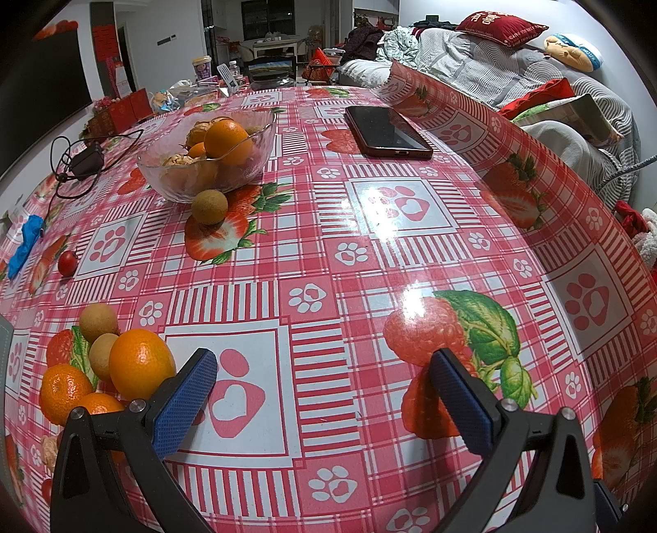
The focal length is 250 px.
Input: Is pixel (477, 349) or pixel (331, 101) the nearer one?
Output: Pixel (477, 349).
Input: Depth to pixel (422, 219), please. [mm]
Output: 169 mm.
Input: I'd like to know the distance between pixel (422, 219) and pixel (331, 101). [mm]
Output: 321 mm.
